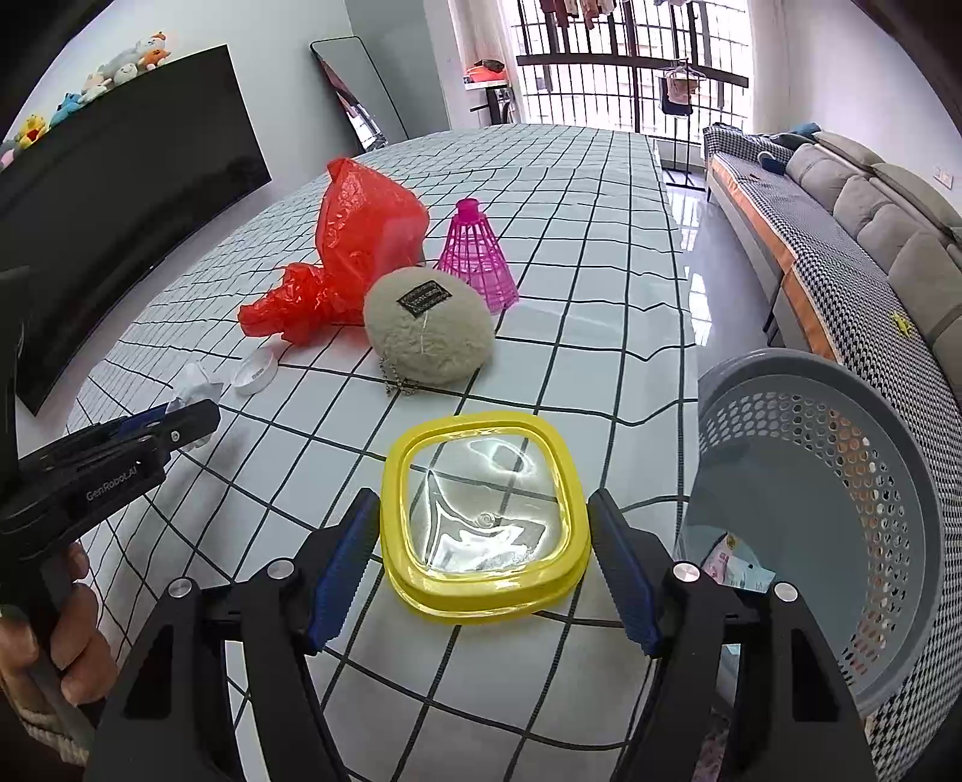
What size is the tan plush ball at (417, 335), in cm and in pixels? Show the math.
Real size ≈ 5.9 cm
Endpoints: (388, 363), (468, 286)
Apparent size = √((468 − 388)² + (363 − 286)²) = 111 px
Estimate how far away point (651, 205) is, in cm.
33.4
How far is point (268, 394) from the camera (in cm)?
22.6
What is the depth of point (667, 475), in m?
0.130
